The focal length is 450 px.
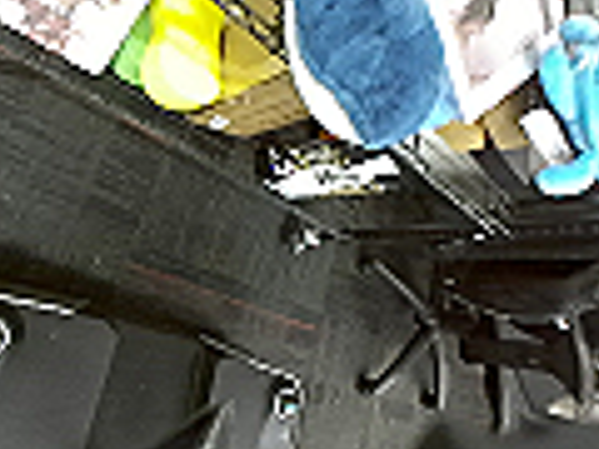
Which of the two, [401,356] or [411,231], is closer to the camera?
[411,231]

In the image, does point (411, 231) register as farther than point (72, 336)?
Yes

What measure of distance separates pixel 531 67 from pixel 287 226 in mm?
836

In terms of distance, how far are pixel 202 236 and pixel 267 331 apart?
335 millimetres

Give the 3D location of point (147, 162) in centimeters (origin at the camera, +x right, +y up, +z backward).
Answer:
(-34.7, 14.2, -101.3)

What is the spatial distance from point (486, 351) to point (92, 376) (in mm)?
961

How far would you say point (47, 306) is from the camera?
24.19 inches

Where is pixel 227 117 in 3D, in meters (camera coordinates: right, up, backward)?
(-0.131, 0.193, -0.807)

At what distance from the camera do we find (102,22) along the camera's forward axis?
659 millimetres

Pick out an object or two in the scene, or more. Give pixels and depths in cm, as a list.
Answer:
- floor [57, 192]: 87.6 cm

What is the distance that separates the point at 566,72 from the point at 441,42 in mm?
189

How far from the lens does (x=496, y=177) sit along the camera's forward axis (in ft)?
2.713

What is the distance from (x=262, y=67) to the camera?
652mm

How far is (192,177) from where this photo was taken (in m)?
1.095

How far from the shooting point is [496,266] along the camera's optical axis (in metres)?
1.214

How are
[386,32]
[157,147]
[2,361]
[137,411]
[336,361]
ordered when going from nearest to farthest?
[386,32] < [2,361] < [137,411] < [157,147] < [336,361]

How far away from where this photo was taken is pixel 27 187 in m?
0.838

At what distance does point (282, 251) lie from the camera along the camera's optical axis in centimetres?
129.2
